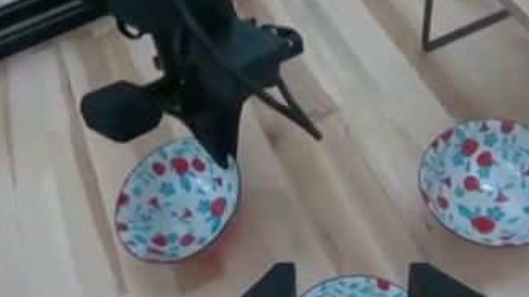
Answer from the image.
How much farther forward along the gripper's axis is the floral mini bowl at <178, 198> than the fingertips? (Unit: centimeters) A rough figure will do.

36 centimeters

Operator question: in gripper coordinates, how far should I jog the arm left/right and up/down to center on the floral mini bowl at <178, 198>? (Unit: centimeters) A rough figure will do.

13 centimeters left, then 12 centimeters down

